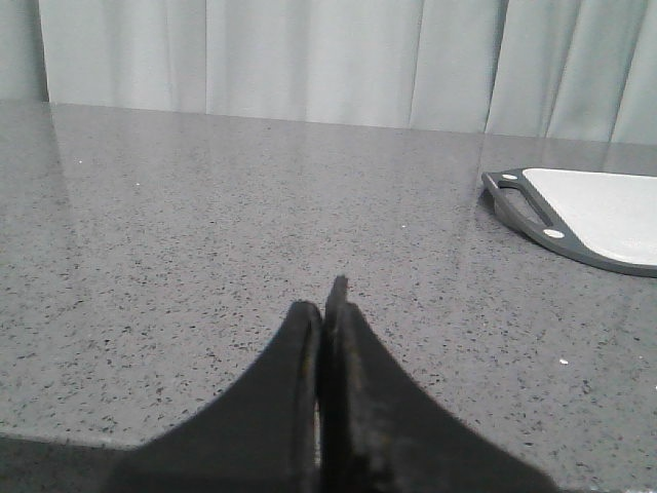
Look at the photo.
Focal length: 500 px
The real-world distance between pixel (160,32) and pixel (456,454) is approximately 81 cm.
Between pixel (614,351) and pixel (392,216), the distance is 21 cm.
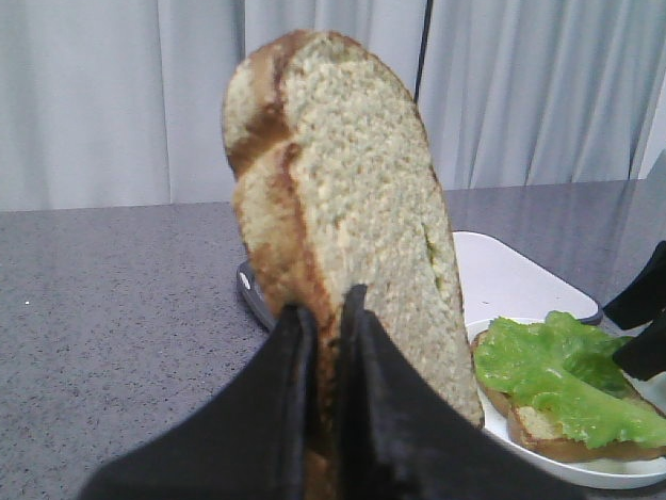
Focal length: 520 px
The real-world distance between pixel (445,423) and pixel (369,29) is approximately 81 cm.
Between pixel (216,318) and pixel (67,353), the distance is 13 cm.
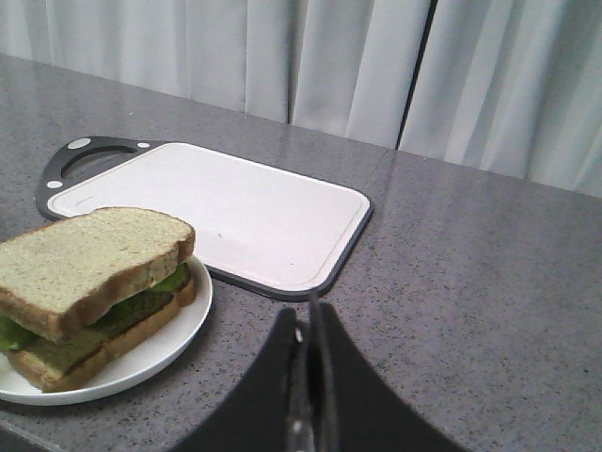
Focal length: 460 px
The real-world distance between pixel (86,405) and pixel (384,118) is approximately 62 cm.
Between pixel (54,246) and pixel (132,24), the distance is 66 cm.
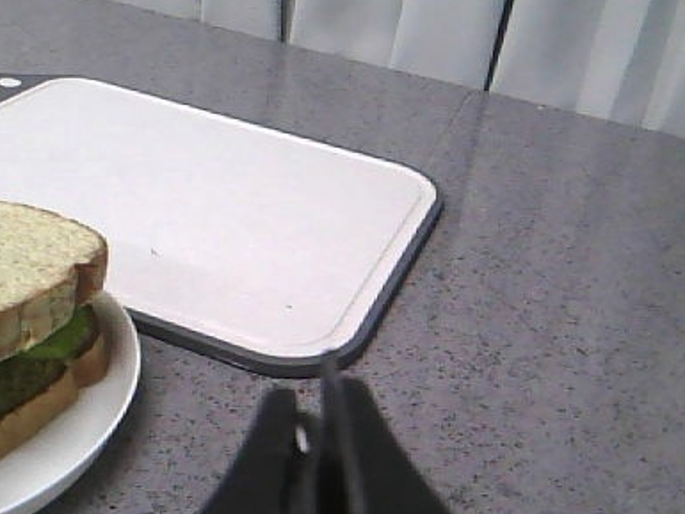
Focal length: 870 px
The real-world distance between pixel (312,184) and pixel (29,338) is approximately 28 cm.
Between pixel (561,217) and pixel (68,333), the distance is 35 cm.
